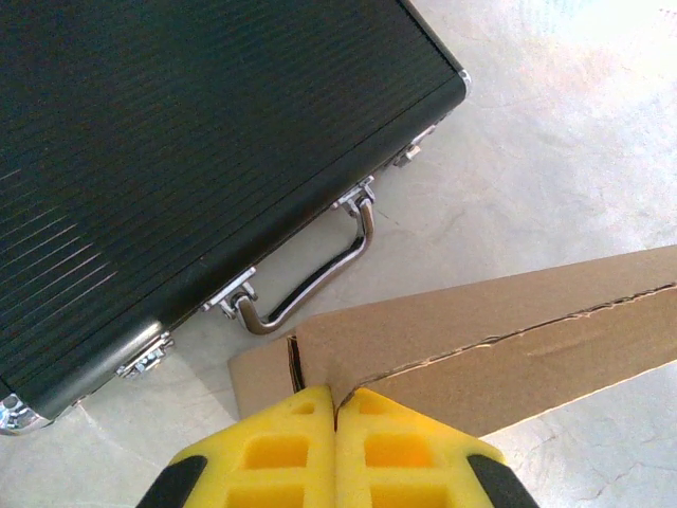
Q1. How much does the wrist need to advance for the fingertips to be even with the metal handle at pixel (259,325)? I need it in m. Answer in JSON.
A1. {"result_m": 0.120}

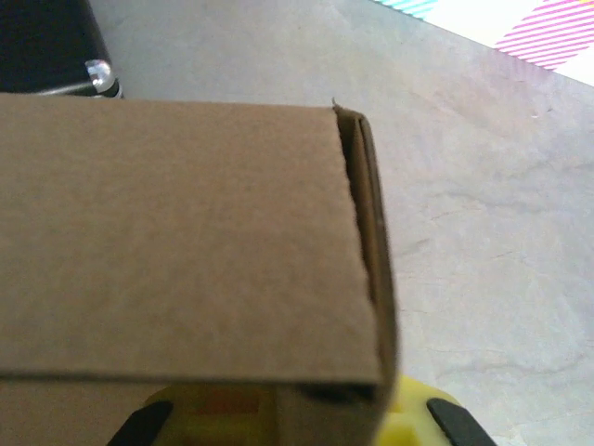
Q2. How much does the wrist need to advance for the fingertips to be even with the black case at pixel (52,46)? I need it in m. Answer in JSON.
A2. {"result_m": 0.204}

